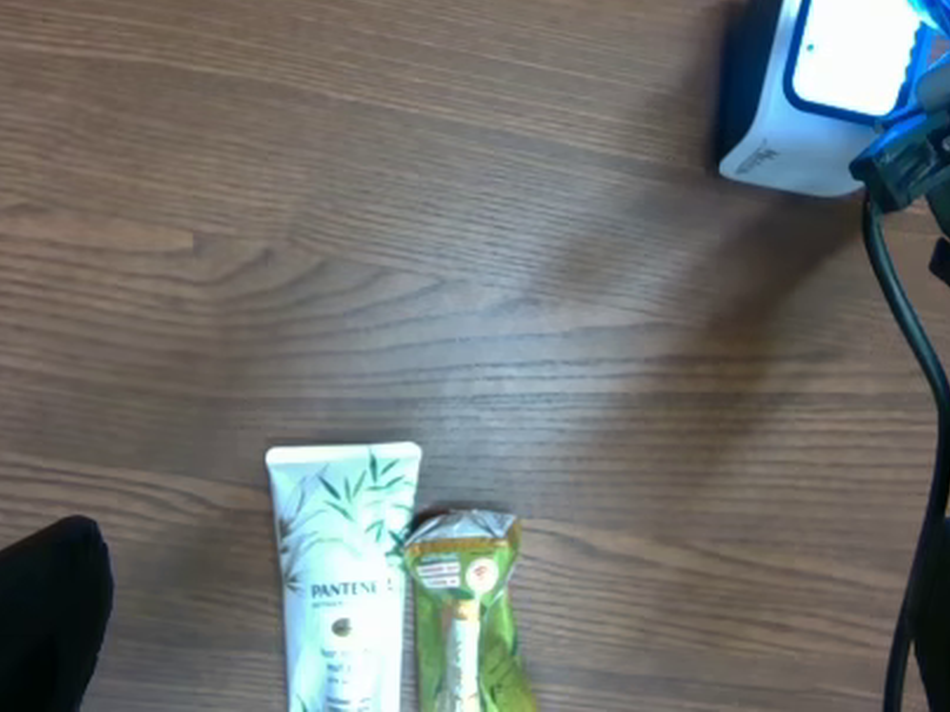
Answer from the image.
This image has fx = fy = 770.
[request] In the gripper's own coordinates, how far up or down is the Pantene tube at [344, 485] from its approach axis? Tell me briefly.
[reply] It's 180 mm down in the gripper's frame.
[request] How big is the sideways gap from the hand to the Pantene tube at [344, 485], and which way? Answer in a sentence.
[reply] Seen from the wrist camera, the Pantene tube is offset from the fingertips by 76 mm left.
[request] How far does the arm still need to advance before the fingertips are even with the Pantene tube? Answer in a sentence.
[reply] The gripper's remaining advance to be level with the Pantene tube is 227 mm.
